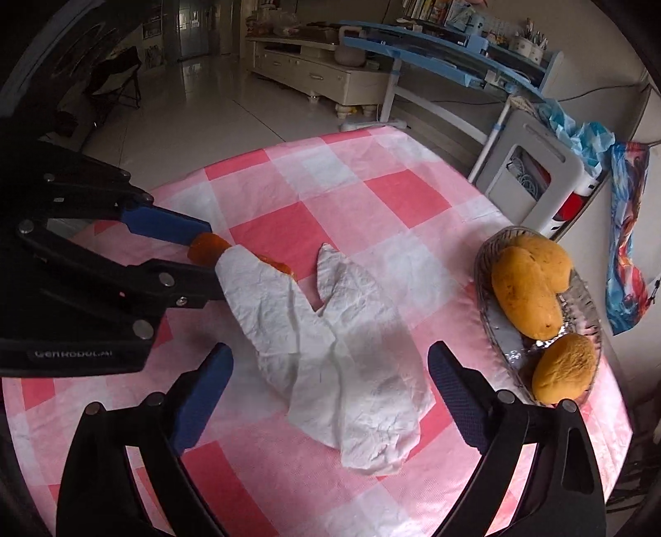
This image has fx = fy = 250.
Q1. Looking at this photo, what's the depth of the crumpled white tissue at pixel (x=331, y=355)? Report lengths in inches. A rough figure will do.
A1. 4 in.

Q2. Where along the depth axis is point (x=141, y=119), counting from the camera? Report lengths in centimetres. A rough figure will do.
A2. 123 cm.

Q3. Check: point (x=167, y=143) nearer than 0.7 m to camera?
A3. No.

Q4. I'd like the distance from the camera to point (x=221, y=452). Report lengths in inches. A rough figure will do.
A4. 3 in.

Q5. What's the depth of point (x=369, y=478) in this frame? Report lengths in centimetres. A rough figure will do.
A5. 9 cm.

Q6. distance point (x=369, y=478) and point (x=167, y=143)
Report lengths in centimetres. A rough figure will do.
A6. 150 cm.

